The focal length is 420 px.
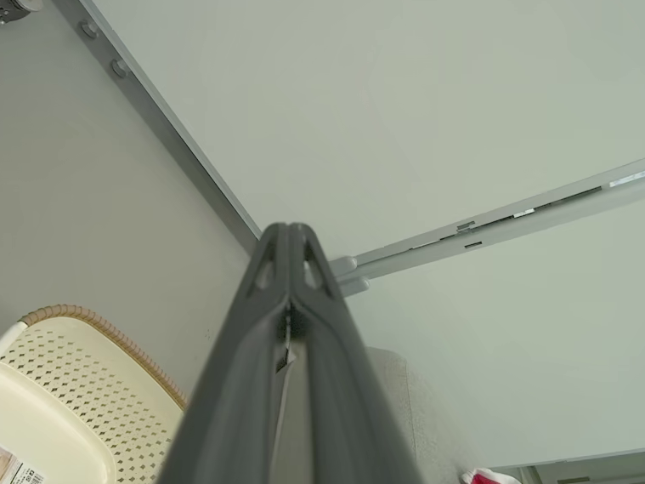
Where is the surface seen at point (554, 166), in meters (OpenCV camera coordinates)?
(0.419, -0.139, 0.785)

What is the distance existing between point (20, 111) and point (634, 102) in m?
0.96

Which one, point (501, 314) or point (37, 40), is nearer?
point (37, 40)

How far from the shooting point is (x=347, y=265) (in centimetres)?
96.0

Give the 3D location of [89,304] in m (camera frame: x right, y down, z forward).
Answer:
(-0.333, 0.090, 0.569)

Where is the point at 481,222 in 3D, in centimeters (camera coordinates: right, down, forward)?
(32.0, -4.2, 87.6)

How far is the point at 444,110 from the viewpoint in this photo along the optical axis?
2.386 ft

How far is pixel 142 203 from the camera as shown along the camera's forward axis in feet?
2.37

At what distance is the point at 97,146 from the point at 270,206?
0.36 m

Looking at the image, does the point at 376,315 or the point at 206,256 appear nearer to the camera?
the point at 206,256

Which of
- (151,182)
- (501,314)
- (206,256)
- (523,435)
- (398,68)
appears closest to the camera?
(398,68)

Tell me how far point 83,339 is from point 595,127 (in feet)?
2.73

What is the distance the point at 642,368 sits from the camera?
3.676 ft

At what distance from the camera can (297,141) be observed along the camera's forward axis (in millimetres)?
781

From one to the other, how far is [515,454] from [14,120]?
1631 millimetres

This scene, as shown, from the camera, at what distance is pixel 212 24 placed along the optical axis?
0.65 metres

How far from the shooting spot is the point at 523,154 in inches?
30.42

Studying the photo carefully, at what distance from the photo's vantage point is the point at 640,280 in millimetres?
938

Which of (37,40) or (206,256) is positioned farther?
(206,256)

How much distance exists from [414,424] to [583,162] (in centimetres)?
54.3

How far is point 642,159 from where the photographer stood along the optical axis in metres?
0.77

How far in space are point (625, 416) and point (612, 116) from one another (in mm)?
950

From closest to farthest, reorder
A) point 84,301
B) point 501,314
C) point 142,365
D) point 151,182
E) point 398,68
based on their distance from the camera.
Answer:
point 142,365 → point 84,301 → point 398,68 → point 151,182 → point 501,314
